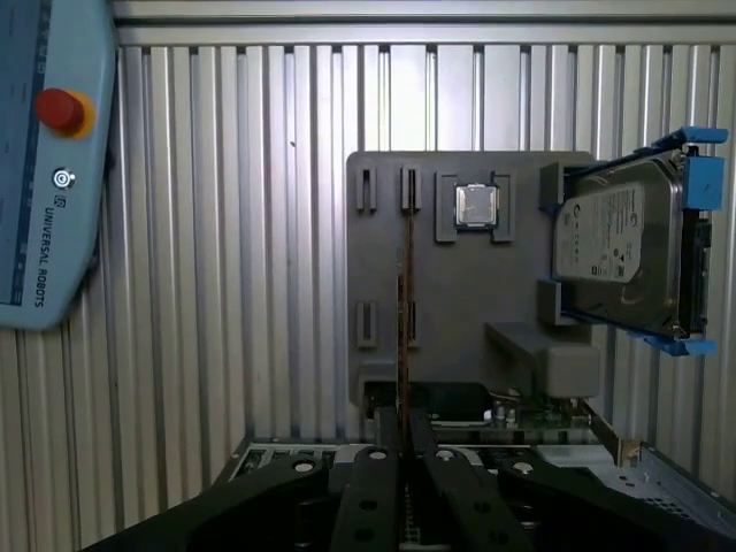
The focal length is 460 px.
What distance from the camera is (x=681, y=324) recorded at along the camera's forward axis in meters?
0.237

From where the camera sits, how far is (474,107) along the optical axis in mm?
379

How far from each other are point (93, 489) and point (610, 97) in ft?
1.852

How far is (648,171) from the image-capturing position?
0.832ft

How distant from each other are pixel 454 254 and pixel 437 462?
0.933ft

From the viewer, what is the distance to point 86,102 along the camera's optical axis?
346 mm

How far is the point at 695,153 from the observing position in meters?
0.228

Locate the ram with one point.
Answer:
(405, 323)

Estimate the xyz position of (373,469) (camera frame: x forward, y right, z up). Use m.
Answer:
(0.103, 0.001, -0.043)

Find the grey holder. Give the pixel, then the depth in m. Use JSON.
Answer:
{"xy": [460, 312], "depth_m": 0.384}

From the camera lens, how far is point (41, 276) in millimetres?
355

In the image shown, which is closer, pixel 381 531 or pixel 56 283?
pixel 381 531

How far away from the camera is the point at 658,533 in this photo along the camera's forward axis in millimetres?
78

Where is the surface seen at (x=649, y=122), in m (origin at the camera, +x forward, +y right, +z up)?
(0.381, 0.237, 0.135)

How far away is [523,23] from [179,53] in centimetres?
28.9

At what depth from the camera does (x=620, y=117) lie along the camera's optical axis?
381 mm

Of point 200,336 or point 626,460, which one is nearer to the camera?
point 626,460

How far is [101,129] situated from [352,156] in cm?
19.7

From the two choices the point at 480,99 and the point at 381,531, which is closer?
the point at 381,531
